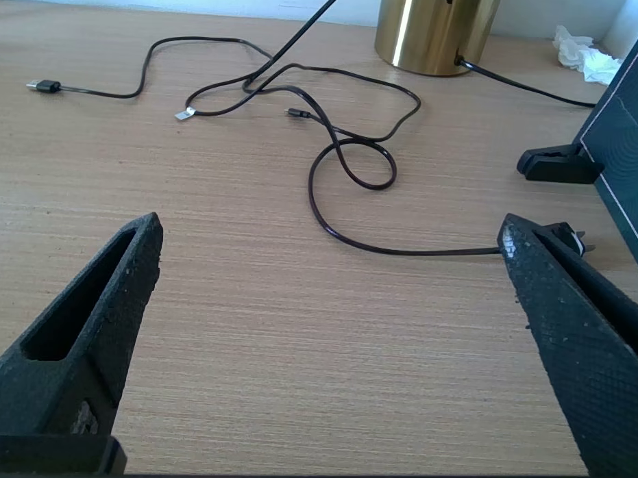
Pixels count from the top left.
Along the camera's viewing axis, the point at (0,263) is 282 mm out.
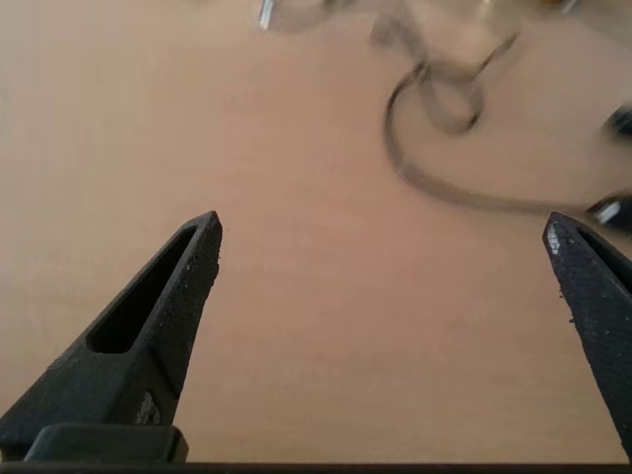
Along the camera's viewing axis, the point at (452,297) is 249 mm out.
